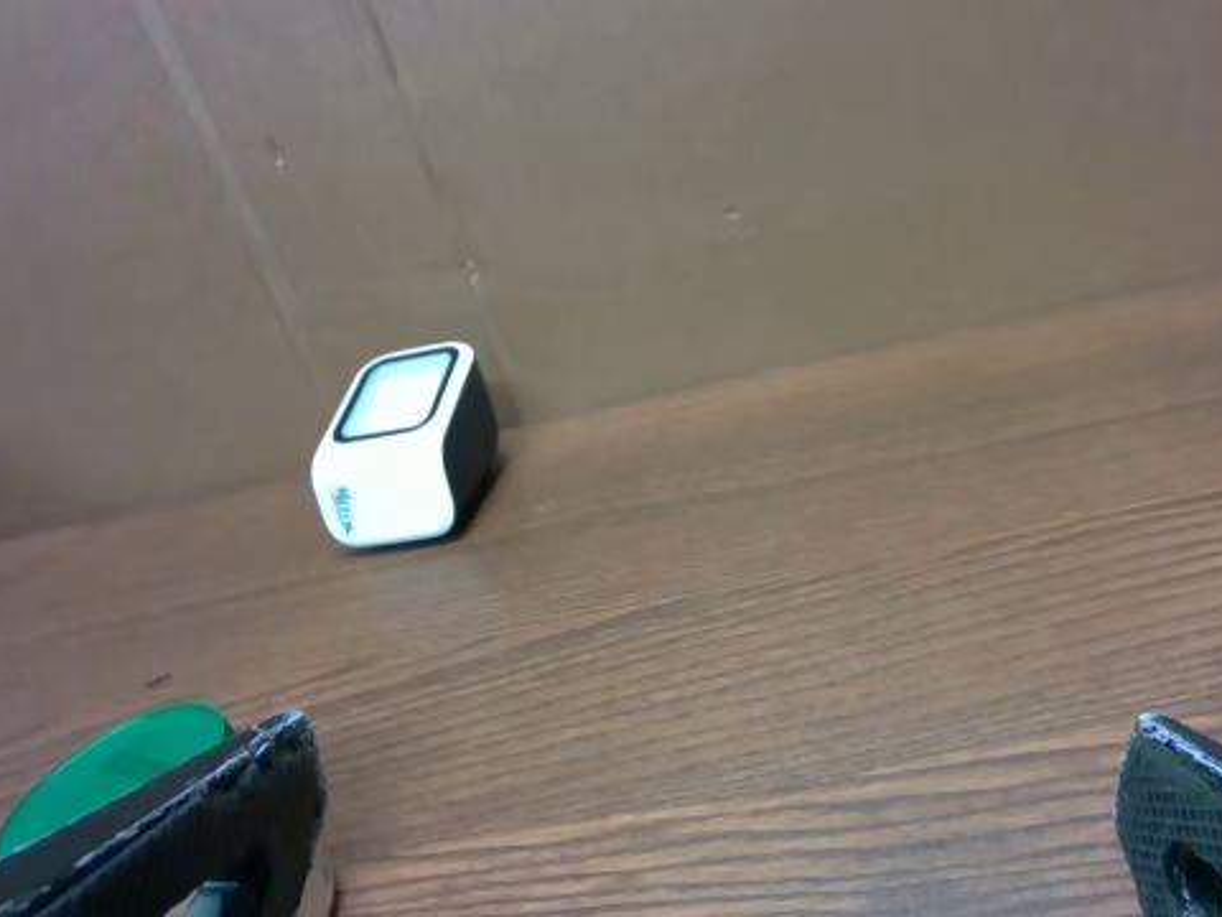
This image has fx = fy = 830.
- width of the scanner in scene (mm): 119
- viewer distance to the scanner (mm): 489
